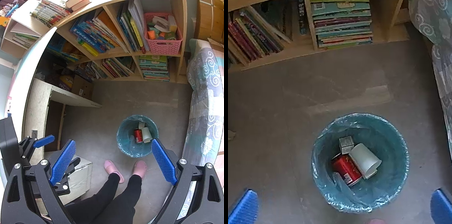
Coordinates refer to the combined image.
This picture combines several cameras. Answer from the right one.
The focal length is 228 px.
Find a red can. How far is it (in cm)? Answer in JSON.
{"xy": [346, 169], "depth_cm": 74.0}
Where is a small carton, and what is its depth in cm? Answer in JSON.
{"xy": [345, 144], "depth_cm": 74.0}
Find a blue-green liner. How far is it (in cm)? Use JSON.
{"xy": [390, 195], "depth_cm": 55.0}
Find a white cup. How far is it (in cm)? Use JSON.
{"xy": [365, 158], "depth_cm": 71.9}
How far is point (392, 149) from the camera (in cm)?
62.6
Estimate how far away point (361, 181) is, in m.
0.742
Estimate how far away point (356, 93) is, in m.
0.869
